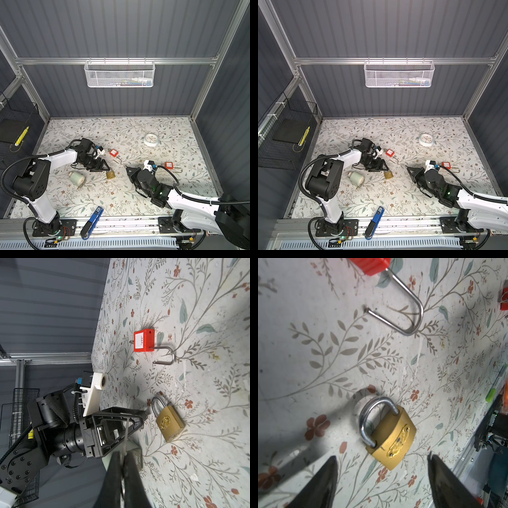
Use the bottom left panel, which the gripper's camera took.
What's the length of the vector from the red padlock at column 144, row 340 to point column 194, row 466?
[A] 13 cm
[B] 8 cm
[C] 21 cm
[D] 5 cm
[C] 21 cm
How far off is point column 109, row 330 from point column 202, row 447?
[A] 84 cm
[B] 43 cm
[B] 43 cm
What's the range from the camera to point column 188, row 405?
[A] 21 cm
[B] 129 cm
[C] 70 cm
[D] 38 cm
[A] 21 cm
